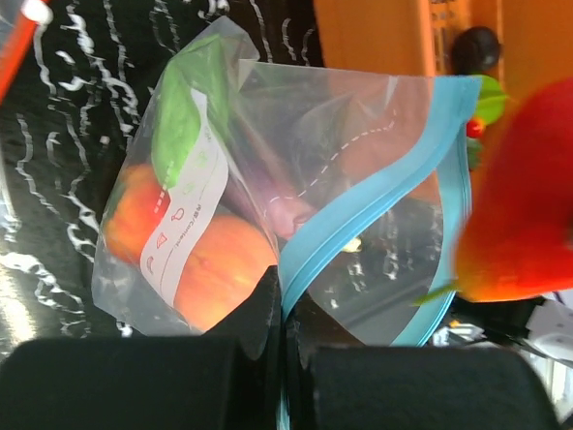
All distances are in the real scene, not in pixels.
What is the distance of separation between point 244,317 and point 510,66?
0.52m

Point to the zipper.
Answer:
(366, 221)

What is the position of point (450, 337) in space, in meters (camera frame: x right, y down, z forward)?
(0.281, 0.210, 0.634)

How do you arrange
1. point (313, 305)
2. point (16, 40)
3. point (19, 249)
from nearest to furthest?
point (313, 305), point (16, 40), point (19, 249)

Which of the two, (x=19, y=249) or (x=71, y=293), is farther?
(x=71, y=293)

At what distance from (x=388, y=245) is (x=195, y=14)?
362mm

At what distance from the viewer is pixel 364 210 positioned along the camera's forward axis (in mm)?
111

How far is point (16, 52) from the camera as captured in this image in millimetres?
284

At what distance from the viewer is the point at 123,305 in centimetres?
35.0

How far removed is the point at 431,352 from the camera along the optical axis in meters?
0.03

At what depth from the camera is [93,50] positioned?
31.0 centimetres

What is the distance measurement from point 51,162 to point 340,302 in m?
0.36

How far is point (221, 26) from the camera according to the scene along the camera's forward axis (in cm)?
35.6

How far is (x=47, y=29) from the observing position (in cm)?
29.3

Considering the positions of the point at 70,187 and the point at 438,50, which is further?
the point at 438,50

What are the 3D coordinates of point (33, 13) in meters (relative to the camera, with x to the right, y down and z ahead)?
(-0.187, -0.149, 0.282)

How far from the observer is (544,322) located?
18.42 inches

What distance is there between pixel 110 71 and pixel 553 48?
1.535ft
